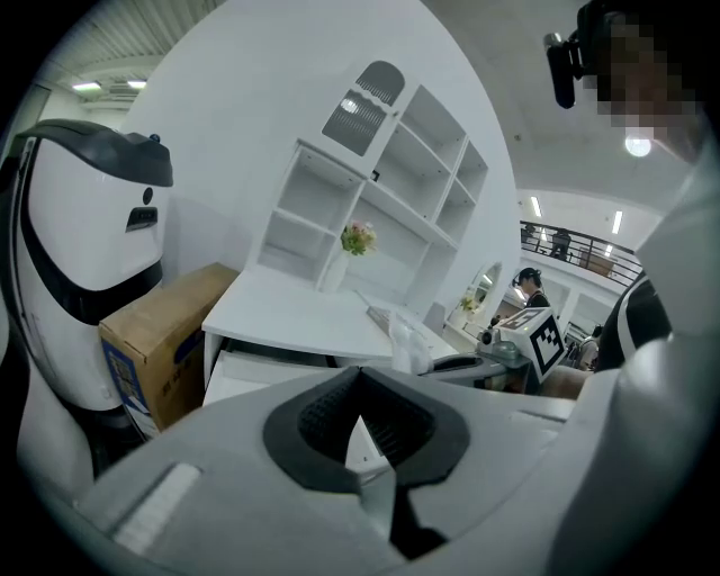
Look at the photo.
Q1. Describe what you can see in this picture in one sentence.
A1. A gripper with dark jaws is in front of a white desk with built-in shelves and a vase of flowers, with a cardboard box and a white-and-black machine to the left and people in the background on the right.

Q2. Which is the more distant of the point seen at (406, 336) and pixel (438, 221)?
A2. pixel (438, 221)

Q3. Which is farther out, pixel (351, 225) or pixel (299, 360)?
A3. pixel (351, 225)

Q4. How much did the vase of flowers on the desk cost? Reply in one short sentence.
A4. I can't tell its price from the photo.

Q5. Does pixel (281, 339) appear closer to the camera than pixel (414, 141) in this picture?
A5. yep

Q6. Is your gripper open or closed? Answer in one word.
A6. Open

